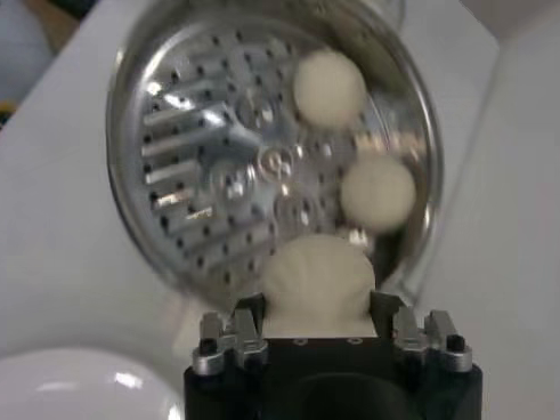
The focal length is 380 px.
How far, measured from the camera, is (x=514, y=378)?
419 millimetres

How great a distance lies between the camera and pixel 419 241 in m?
0.350

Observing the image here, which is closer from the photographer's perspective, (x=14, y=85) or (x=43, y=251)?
(x=43, y=251)

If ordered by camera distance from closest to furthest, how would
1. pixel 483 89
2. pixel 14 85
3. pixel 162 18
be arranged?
pixel 162 18 < pixel 483 89 < pixel 14 85

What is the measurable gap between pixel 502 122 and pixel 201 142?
0.560 m

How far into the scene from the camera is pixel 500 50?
74.2 cm

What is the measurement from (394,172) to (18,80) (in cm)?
88.3

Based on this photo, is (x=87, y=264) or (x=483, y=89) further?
(x=483, y=89)

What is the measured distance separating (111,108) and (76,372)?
299mm

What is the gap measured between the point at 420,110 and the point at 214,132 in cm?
20.4

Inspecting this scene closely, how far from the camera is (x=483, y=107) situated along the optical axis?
700 millimetres

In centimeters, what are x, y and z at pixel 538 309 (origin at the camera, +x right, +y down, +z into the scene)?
(31.7, 12.2, 43.7)

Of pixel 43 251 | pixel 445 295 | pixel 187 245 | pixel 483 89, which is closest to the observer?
pixel 187 245

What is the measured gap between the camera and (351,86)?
1.197 ft

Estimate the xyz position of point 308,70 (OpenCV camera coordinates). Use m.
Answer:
(0.028, -0.136, 0.368)

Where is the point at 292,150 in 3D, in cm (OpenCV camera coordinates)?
(1.3, -6.0, 37.8)

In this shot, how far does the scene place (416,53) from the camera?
2.132 feet

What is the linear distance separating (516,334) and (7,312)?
0.578m

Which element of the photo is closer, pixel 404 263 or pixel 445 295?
pixel 404 263

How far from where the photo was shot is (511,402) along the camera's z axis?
408mm

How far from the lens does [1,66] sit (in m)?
0.845

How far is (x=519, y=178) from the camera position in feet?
1.823

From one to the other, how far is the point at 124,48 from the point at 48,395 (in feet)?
1.173
